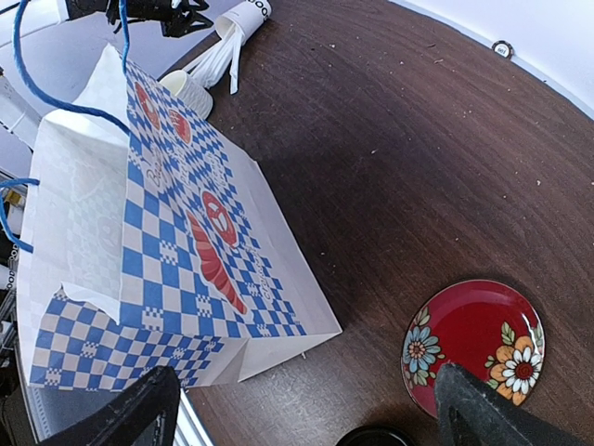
how far away is the spot at (483,19) from the camera in this shot
[cm] -> 40 cm
Compare the spot at (366,413) with the spot at (31,177): which one is closer to the camera? -> the spot at (31,177)
What's the camera depth reading for the spot at (424,329) (cm)? -> 30 cm
Camera-to-spot at (528,82) range (cm)? -> 36 cm
depth of the spot at (278,435)
[cm] -> 32 cm
I want to know how far the spot at (475,71) is from the camera. [cm] -> 40 cm
For the log: distance between the spot at (424,329) and the spot at (31,177) (cm)? -> 41 cm
